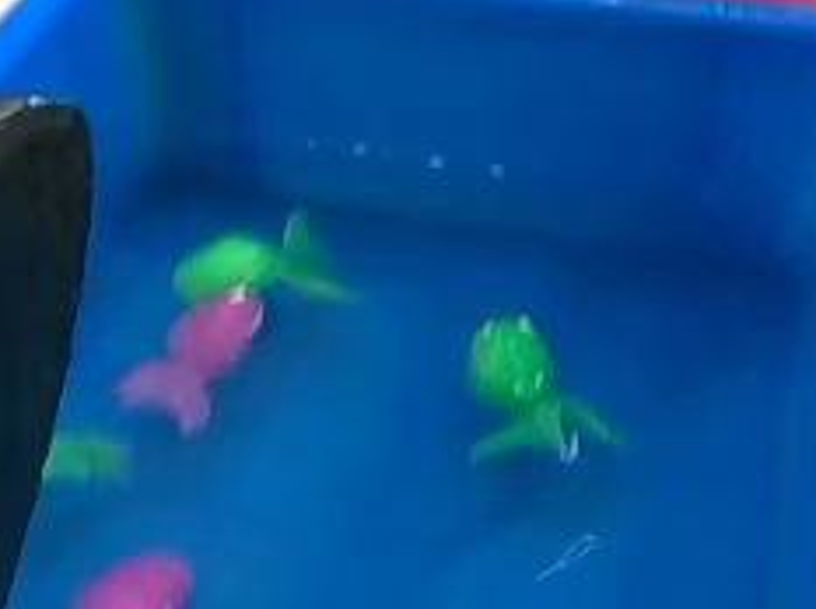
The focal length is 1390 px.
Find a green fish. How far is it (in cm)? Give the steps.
Pixel: (239, 264)
Opposite edges: (186, 258), (323, 255)
Size in pixels = √((323 − 186)² + (258 − 255)²) = 137 px
Physical size ≈ 3.3 cm
Distance = focal length × physical size / size in pixels = 1390 × 3.3 / 137 = 33.5 cm
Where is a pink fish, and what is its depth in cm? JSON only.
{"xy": [208, 341], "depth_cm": 30.6}
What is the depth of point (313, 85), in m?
0.339
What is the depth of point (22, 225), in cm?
8.2
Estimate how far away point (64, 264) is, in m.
0.091
